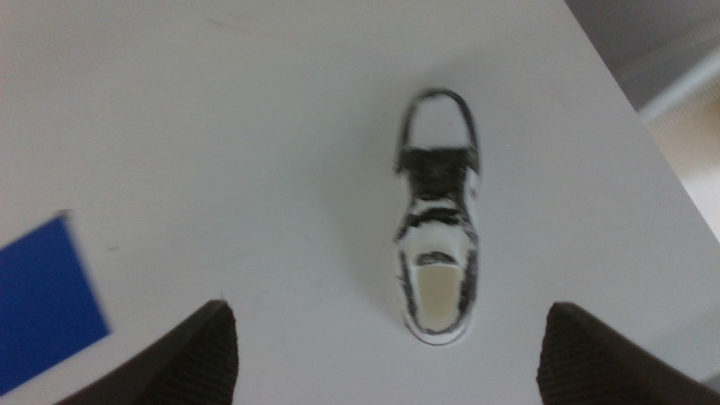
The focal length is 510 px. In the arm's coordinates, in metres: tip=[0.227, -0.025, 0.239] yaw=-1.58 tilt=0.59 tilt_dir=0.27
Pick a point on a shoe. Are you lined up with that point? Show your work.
Shoe: at (439, 167)
Spot straight below the gripper: (425, 328)
Gap right in the image ≈ 0.010 m
Gap up in the image ≈ 0.092 m
Image right, in the arm's axes = (cos(yaw), sin(yaw)) = (cos(-1.58), sin(-1.58)) = (-0.009, -1.000)
Image up, in the arm's axes = (-sin(yaw), cos(yaw)) = (1.000, -0.009)
Move = gap right × image right + gap up × image up = 0.010 × (-0.009, -1.000) + 0.092 × (1.000, -0.009) = (0.092, -0.011) m
Goal = tip + move = (0.227, -0.025) + (0.092, -0.011) = (0.319, -0.036) m
Distance to move = √(0.092² + (-0.011)²) = 0.093 m
Lined up (within 0.02 m)? 0.093 ≥ 0.02, so no
